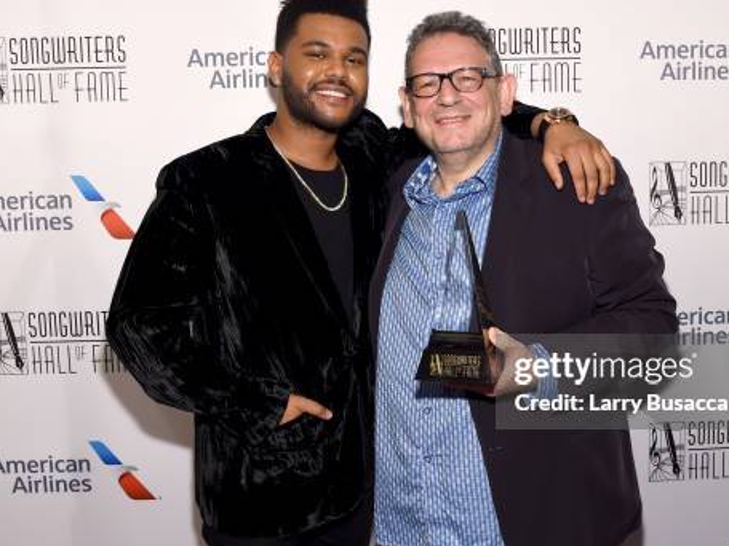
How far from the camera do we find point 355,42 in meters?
1.86

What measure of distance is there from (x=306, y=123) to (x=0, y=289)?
1291 mm

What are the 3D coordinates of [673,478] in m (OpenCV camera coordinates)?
(1.06, 0.70, 2.54)

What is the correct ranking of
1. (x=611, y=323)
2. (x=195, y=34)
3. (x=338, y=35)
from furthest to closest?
(x=195, y=34), (x=338, y=35), (x=611, y=323)

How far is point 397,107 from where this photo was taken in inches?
95.7

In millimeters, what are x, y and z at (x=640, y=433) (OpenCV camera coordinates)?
(941, 548, 2551)

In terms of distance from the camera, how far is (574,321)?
1546 mm

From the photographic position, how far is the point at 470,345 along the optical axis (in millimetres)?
1306

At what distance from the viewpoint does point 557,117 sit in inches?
70.0

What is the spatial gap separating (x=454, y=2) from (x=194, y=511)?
1864 millimetres

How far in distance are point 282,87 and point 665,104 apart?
1.29 meters

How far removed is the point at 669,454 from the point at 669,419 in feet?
0.41

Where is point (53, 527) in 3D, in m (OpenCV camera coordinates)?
(-1.03, 0.85, 2.60)

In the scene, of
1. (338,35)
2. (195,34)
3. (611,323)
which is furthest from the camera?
(195,34)

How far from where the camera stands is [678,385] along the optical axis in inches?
92.7

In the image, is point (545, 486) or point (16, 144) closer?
point (545, 486)

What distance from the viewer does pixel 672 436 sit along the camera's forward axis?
254 centimetres

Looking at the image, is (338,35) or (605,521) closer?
(605,521)

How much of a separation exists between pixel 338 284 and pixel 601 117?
1167mm

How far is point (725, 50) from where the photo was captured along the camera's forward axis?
2.39m

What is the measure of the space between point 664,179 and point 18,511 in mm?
2391

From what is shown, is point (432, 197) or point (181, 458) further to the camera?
point (181, 458)

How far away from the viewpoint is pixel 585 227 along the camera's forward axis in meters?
1.52
